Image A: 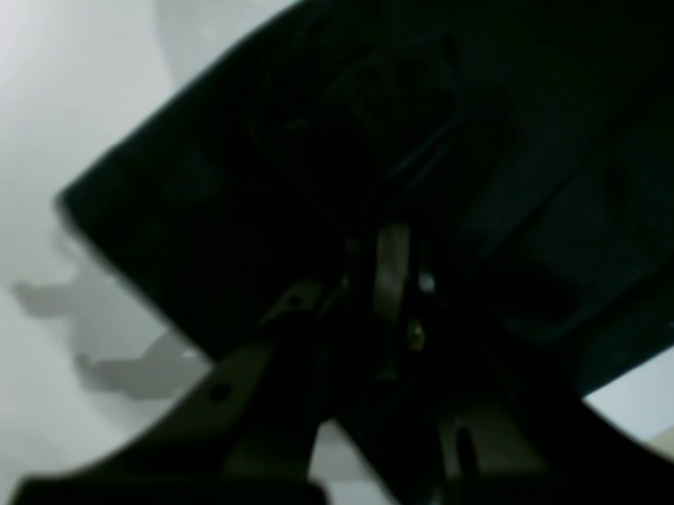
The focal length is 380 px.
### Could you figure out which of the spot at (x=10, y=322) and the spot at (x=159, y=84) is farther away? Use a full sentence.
In this photo, of the spot at (x=10, y=322) and the spot at (x=159, y=84), the more distant one is the spot at (x=10, y=322).

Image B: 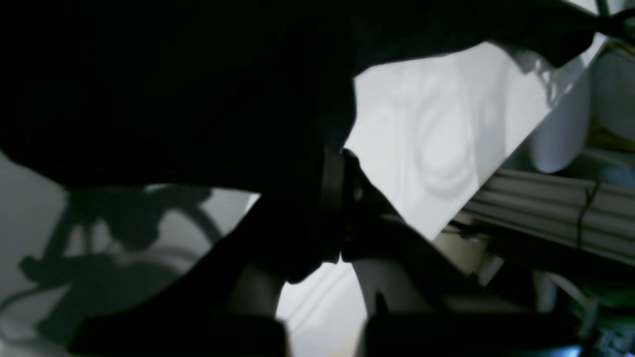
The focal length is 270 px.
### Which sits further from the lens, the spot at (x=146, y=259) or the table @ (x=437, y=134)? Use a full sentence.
Out of the table @ (x=437, y=134) and the spot at (x=146, y=259), the one further from the camera is the table @ (x=437, y=134).

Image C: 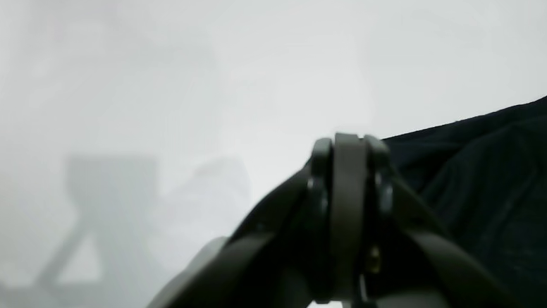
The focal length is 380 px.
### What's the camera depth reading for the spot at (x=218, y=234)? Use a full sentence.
The spot at (x=218, y=234) appears at a camera distance of 24.4cm.

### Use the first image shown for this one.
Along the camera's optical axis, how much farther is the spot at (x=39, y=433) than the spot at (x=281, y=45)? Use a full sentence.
The spot at (x=39, y=433) is more remote from the camera than the spot at (x=281, y=45) by 8.1cm.

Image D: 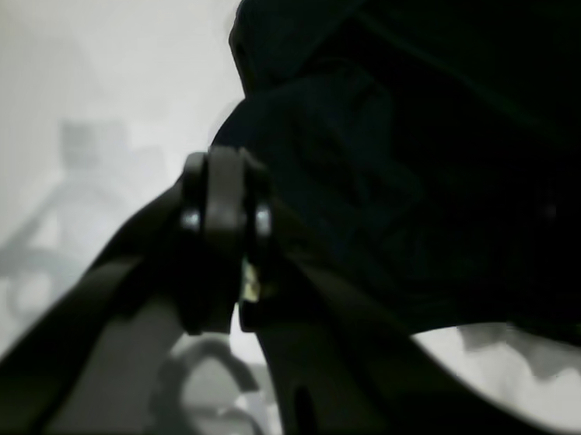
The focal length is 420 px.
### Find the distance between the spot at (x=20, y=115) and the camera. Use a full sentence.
The estimated depth of the spot at (x=20, y=115) from the camera is 25.0cm.

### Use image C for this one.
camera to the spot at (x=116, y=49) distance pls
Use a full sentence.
The distance from the camera to the spot at (x=116, y=49) is 27.6cm.

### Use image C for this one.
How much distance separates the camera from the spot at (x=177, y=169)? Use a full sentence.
Along the camera's viewing axis, the spot at (x=177, y=169) is 25.5cm out.

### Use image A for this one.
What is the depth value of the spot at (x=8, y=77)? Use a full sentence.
As far as I can tell, the spot at (x=8, y=77) is 13.7cm from the camera.

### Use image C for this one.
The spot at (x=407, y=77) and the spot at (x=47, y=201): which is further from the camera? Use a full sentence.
Out of the spot at (x=407, y=77) and the spot at (x=47, y=201), the one further from the camera is the spot at (x=407, y=77).

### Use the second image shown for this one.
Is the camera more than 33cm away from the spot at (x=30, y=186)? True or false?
false

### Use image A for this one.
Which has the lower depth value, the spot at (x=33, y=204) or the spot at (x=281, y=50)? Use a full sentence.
Depth-wise, of the spot at (x=33, y=204) and the spot at (x=281, y=50), the nearer is the spot at (x=281, y=50).

